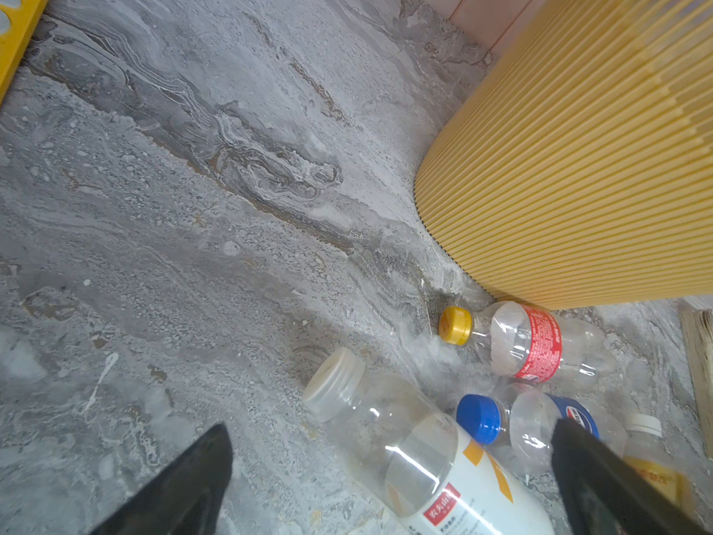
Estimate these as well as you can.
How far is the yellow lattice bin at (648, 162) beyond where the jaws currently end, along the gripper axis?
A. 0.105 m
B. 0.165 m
A

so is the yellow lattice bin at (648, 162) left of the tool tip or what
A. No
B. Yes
A

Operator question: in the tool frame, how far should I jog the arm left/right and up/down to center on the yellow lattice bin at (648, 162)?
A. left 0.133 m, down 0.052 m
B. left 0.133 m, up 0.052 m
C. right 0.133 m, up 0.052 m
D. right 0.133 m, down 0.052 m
C

